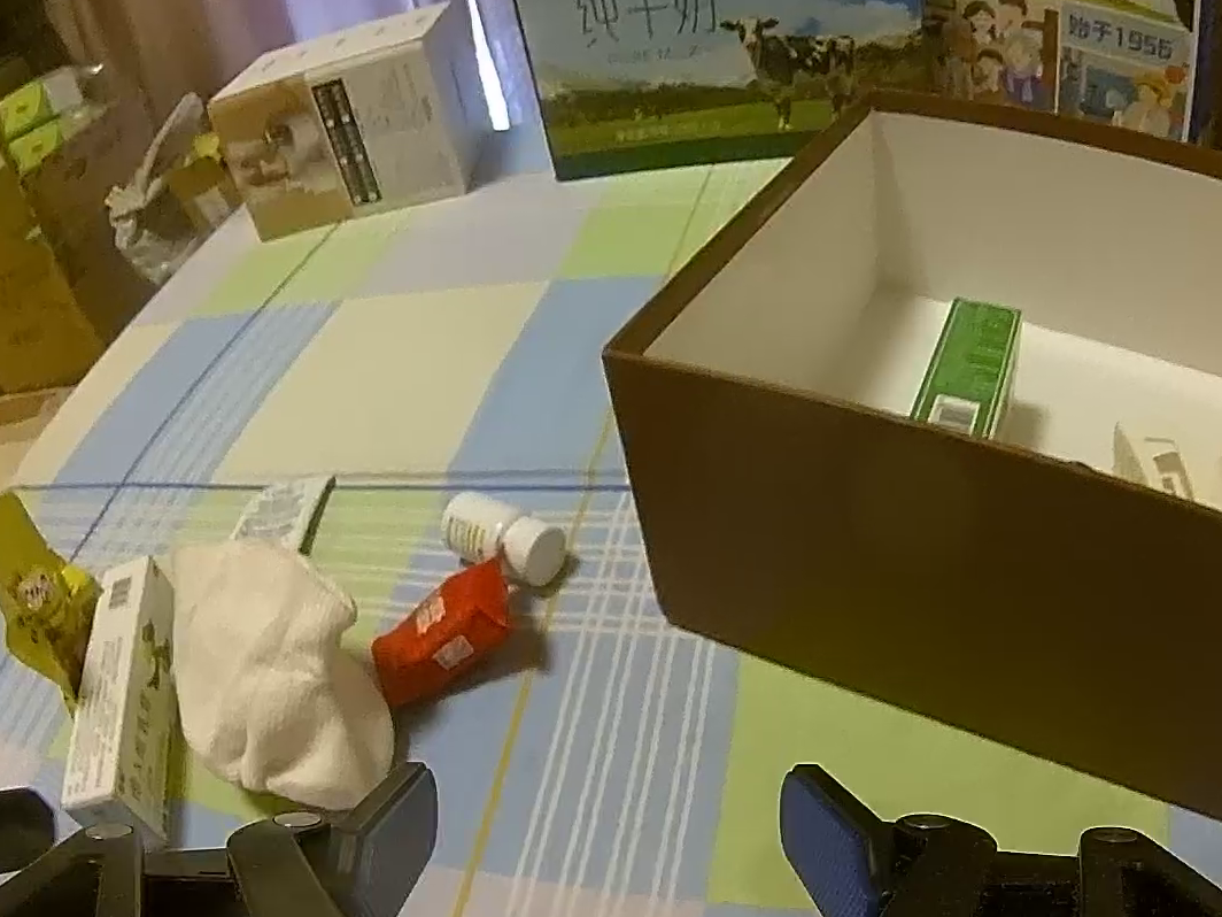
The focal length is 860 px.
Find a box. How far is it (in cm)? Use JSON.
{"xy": [1220, 664], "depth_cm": 18.0}
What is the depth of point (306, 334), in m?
0.514
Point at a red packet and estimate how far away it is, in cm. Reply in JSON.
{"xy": [454, 629], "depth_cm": 29.9}
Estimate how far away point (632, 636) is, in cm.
31.9
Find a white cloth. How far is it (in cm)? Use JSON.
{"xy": [276, 706], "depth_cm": 26.4}
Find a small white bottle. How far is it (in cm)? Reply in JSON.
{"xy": [480, 524], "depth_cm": 33.7}
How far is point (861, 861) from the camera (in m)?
0.095
